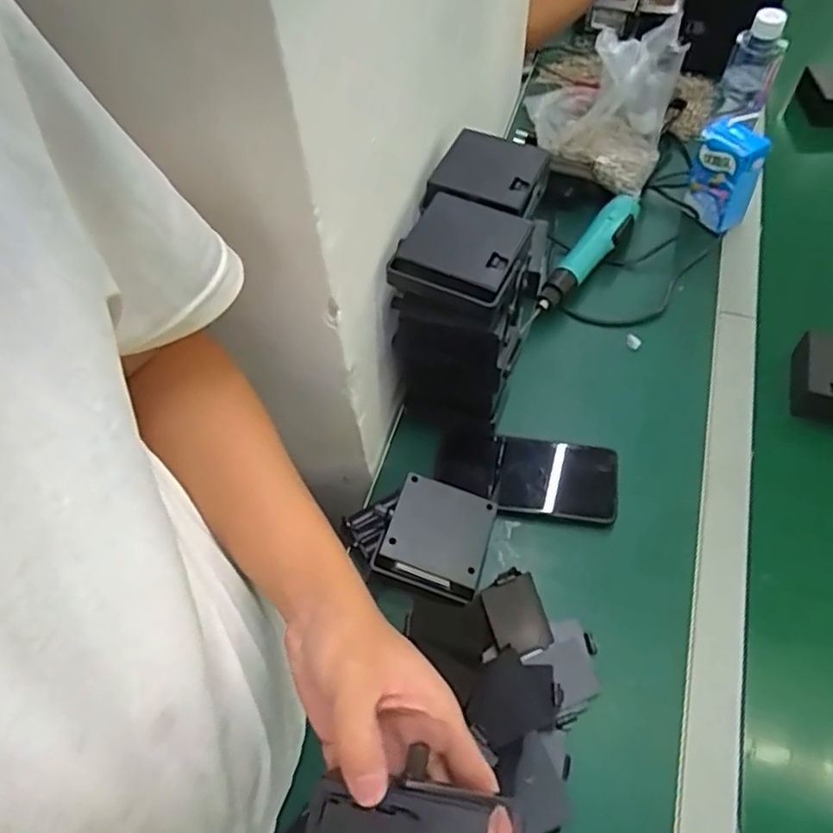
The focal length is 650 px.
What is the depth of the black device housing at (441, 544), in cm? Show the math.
Edge pixels: (390, 520), (485, 555)
Actual size across the view ~ 8.5 cm
Size in the image = sqrt((485 - 390)**2 + (555 - 520)**2) = 101 px
Distance from the camera = focal length * actual size / size in the image = 650 * 8.5 / 101 = 54.7 cm
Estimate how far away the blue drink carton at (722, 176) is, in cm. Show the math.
Edge pixels: (743, 120), (706, 229)
Actual size across the view ~ 13.3 cm
Size in the image = sqrt((743 - 706)**2 + (229 - 120)**2) = 115 px
Distance from the camera = focal length * actual size / size in the image = 650 * 13.3 / 115 = 75.2 cm
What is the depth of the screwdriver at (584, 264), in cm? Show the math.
Edge pixels: (634, 196), (521, 337)
Actual size across the view ~ 20.6 cm
Size in the image = sqrt((634 - 521)**2 + (337 - 196)**2) = 181 px
Distance from the camera = focal length * actual size / size in the image = 650 * 20.6 / 181 = 74.0 cm
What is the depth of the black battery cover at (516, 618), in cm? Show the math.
Edge pixels: (502, 574), (529, 653)
Actual size across the view ~ 6.8 cm
Size in the image = sqrt((529 - 502)**2 + (653 - 574)**2) = 83 px
Distance from the camera = focal length * actual size / size in the image = 650 * 6.8 / 83 = 53.3 cm
